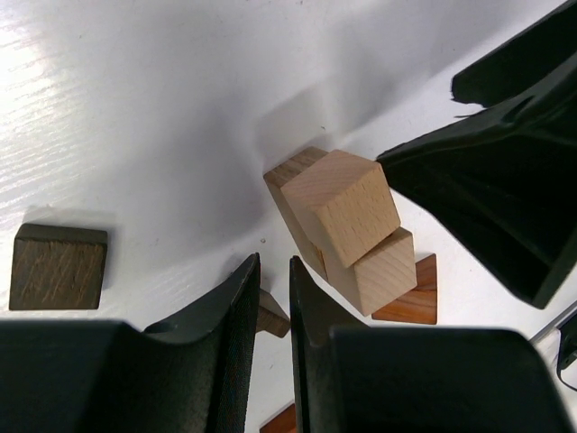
Seen from the camera, of the spot at (271, 253) and the spot at (477, 181) the further one is the spot at (271, 253).
For the spot at (176, 332) versus the spot at (201, 242), closer to the camera is the spot at (176, 332).
The spot at (453, 264) appears at a camera distance of 26.7 centimetres.
The spot at (114, 50) sits 12.7 centimetres from the camera.
